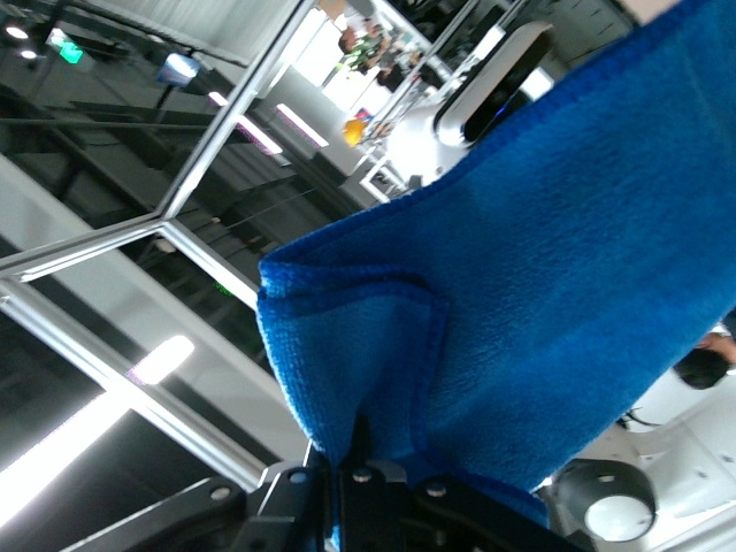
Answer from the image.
Q1. Is the towel at 518,311 or the spot at pixel 576,504 the nearer one?
A1. towel at 518,311

Q2. From where the camera stands, is the spot at pixel 271,61 or the spot at pixel 508,225 closer?
A2. spot at pixel 508,225

Q3. Depth of the spot at pixel 67,345 from the viewer in cm? Number only.
A3. 73.1

Q4. Compute the depth of the spot at pixel 276,353 in camera coordinates. I need it in cm. Number only.
A4. 12.7

Q5. Could you estimate how far the spot at pixel 552,254 is from the camera in cm? Number only.
A5. 14.9

Q6. Roughly how far is the spot at pixel 552,254 from the towel at 518,311 in the actual scene in cm? Number only.
A6. 2.2

Q7. From the camera's point of view, is the spot at pixel 662,150 more than 10 cm away?
A7. Yes.

